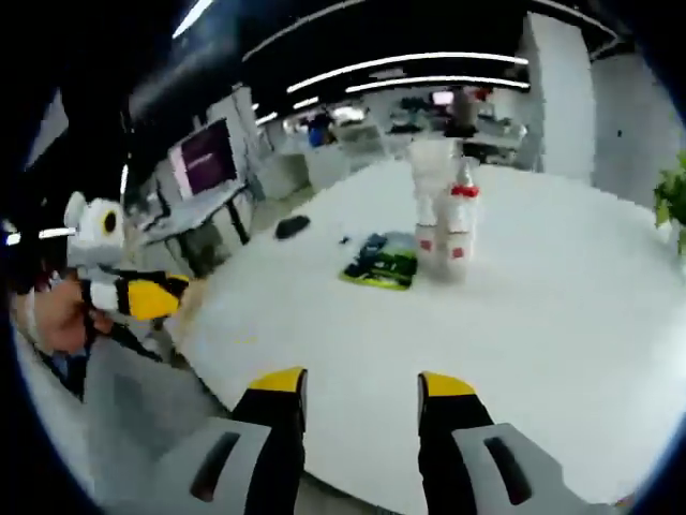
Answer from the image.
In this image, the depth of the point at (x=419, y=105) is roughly 395 centimeters.
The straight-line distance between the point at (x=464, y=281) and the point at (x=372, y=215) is 31 centimeters.
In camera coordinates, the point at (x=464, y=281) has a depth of 31 centimeters.
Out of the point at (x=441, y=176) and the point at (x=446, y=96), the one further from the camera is the point at (x=446, y=96).
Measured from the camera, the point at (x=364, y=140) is 180 centimeters away.
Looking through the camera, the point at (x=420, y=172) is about 28 centimeters away.
